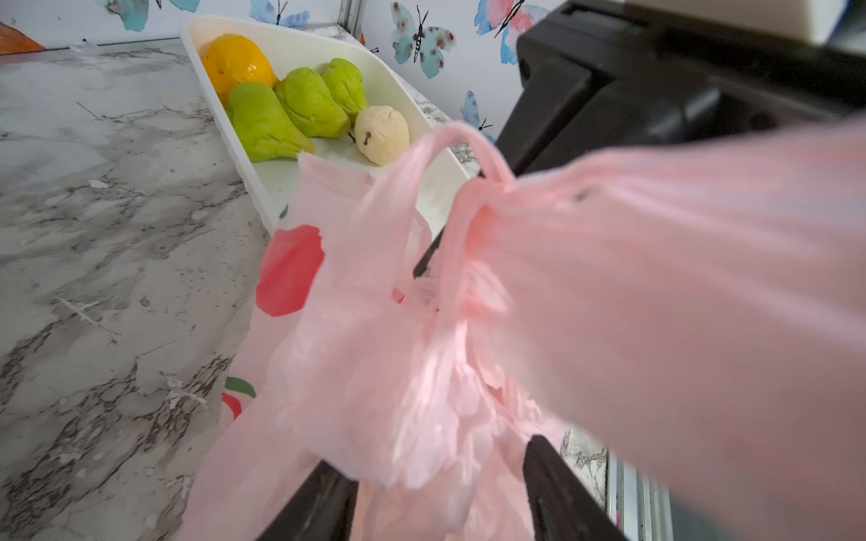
In the wrist camera frame, the gripper points at the small green pear at (269, 136) by going up.
The lateral move that lines the hand up with the small green pear at (269, 136) is 17cm left.
Ignoring sideways offset, the small green pear at (269, 136) is ahead of the fingertips along the approach axis by 28cm.
